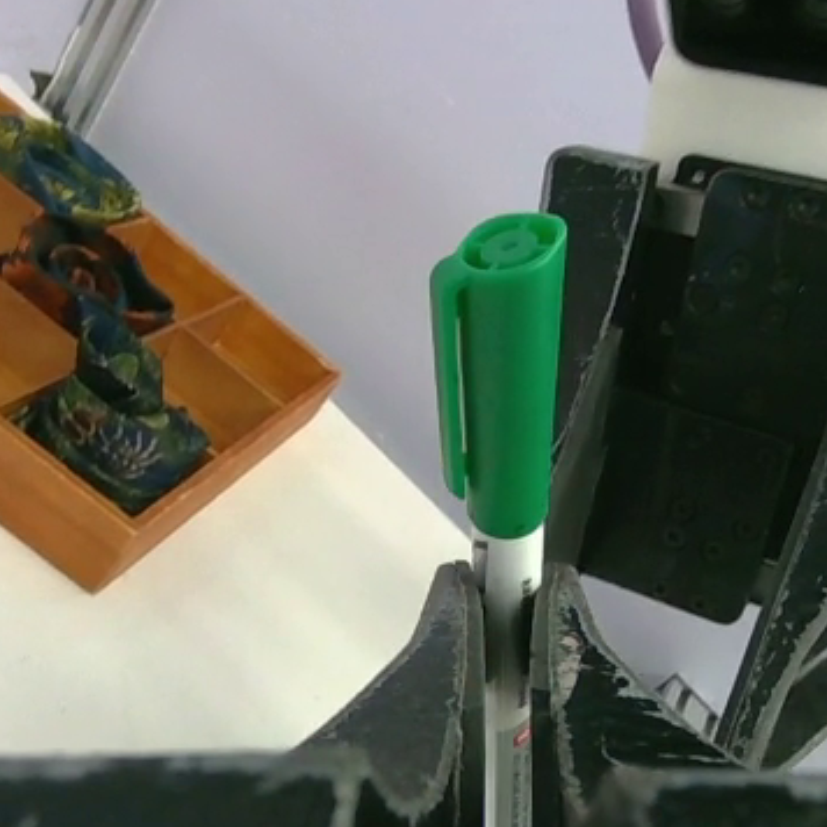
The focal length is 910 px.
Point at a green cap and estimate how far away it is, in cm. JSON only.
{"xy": [500, 289], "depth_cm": 9.4}
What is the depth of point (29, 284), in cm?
47.9
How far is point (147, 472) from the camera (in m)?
0.45
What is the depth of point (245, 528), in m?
0.55
